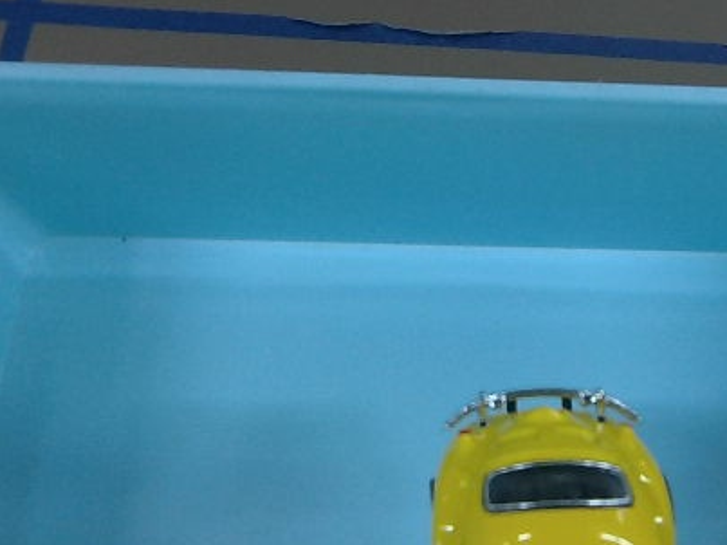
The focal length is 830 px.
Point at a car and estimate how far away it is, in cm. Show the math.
Position in the image: (551, 495)
Edges: (433, 504), (671, 504)
Size in the image = 671 - 433 = 238 px
Real size: about 4.4 cm
Distance from the camera = focal length * real size / size in the image = 830 * 4.4 / 238 = 15.3 cm
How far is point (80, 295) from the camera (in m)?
0.282
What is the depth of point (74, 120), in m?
0.219
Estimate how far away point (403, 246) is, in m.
0.297
